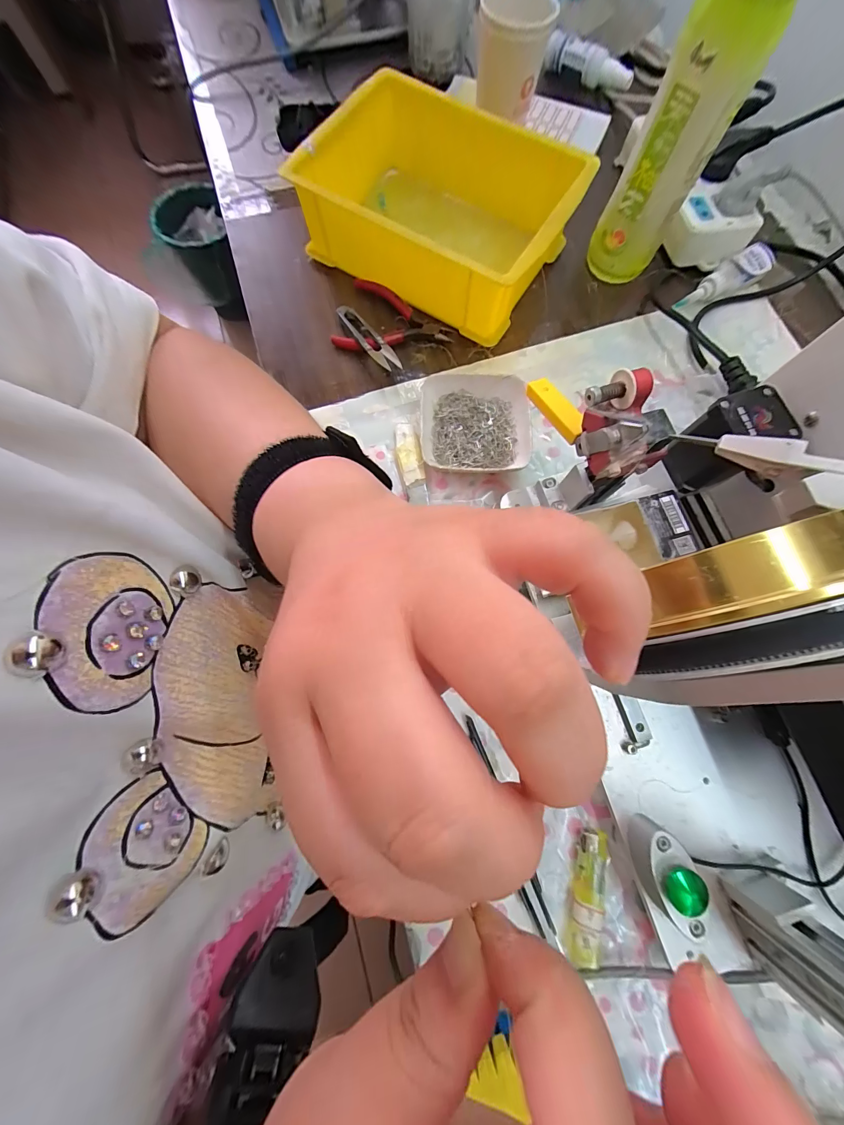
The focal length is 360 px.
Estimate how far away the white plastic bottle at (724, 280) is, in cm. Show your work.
Edge pixels: (678, 310), (771, 250)
Physical size ~ 11.5 cm
Apparent size = sqrt((771 - 678)**2 + (310 - 250)**2) = 111 px
Depth = focal length * physical size / apparent size = 360 * 11.5 / 111 = 37.3 cm
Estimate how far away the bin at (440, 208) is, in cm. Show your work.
Edge pixels: (308, 136), (553, 261)
Physical size ~ 27.7 cm
Apparent size = sqrt((553 - 308)**2 + (261 - 136)**2) = 275 px
Depth = focal length * physical size / apparent size = 360 * 27.7 / 275 = 36.3 cm
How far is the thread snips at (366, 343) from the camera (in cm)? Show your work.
Edge pixels: (338, 307), (400, 371)
Physical size ~ 8.8 cm
Apparent size = sqrt((400 - 338)**2 + (371 - 307)**2) = 89 px
Depth = focal length * physical size / apparent size = 360 * 8.8 / 89 = 35.6 cm
